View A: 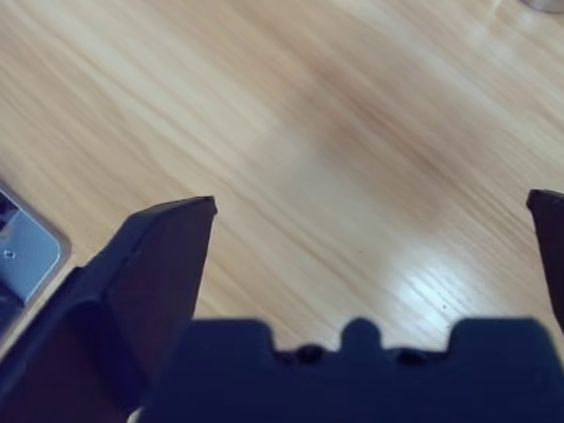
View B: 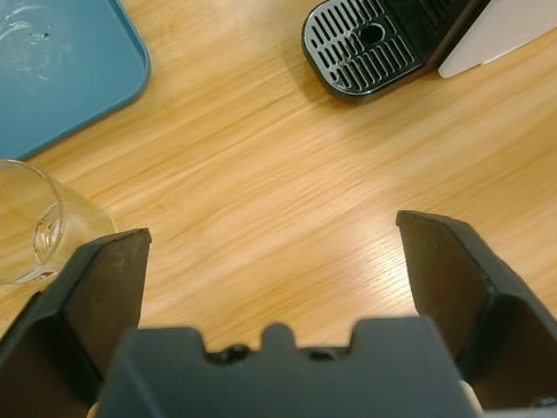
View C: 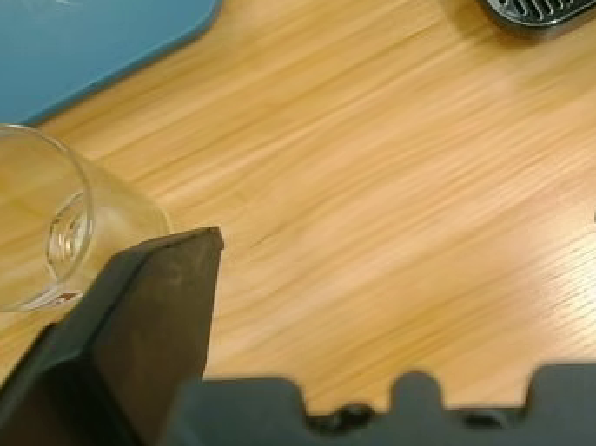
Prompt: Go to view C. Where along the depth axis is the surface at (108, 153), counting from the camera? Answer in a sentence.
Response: It's roughly 12.2 in from the lens.

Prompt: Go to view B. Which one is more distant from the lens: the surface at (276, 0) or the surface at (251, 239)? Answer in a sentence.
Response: The farther one is the surface at (276, 0).

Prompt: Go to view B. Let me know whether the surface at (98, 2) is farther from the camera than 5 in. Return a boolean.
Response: True

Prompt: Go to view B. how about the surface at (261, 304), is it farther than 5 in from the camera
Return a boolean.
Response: True

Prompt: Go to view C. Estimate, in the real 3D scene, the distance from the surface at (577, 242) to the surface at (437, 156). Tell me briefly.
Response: Close to 3.5 in.

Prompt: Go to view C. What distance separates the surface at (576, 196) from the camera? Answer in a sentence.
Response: I'd say 10.2 in.

